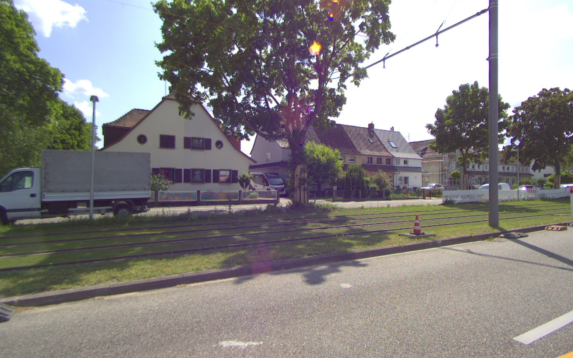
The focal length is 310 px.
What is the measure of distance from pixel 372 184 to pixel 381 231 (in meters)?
23.2

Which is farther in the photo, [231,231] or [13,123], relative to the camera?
[13,123]

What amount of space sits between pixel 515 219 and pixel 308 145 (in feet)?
84.0

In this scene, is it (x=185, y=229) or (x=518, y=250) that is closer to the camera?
(x=518, y=250)

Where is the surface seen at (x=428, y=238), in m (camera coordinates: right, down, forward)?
(3.65, 1.48, 7.98)

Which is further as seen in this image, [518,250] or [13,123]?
[13,123]

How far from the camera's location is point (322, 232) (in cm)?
961

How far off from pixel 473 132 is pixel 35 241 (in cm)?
2724

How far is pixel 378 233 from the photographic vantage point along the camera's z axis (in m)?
8.76

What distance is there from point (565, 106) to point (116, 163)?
40865 mm

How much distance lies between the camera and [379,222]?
11.9m

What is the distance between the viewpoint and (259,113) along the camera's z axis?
58.3 feet

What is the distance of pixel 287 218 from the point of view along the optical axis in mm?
13263

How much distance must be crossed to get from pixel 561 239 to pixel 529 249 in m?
2.37

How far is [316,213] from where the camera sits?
49.7ft

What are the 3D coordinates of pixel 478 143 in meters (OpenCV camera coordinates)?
(15.38, -2.78, 24.74)

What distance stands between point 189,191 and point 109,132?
27.0ft

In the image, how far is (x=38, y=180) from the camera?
39.1ft

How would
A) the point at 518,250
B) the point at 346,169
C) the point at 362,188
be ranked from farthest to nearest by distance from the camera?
the point at 346,169 → the point at 362,188 → the point at 518,250

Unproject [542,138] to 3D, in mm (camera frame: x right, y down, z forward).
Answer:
(27380, -4175, 32943)

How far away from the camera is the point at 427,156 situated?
55.0 meters

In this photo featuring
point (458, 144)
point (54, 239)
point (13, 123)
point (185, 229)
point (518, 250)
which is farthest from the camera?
point (458, 144)

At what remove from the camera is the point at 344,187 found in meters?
29.8
